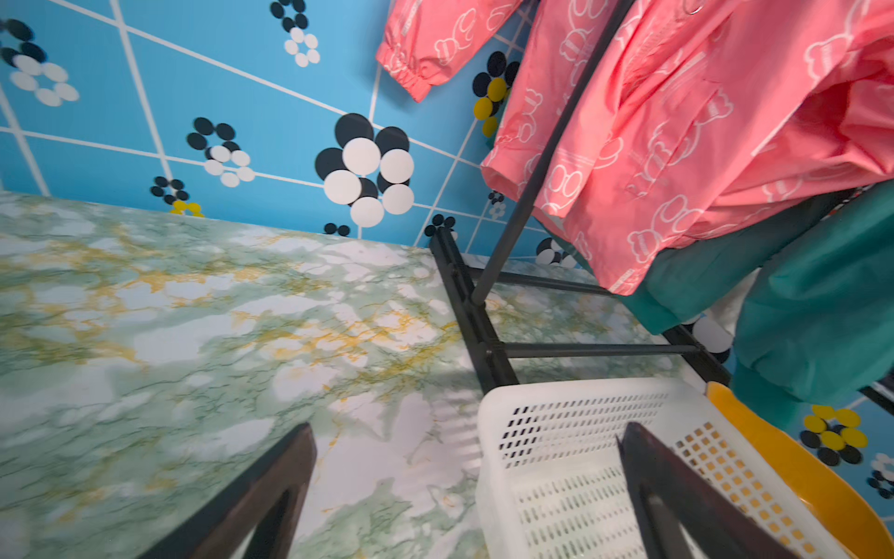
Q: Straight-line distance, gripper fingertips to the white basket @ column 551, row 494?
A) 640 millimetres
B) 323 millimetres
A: B
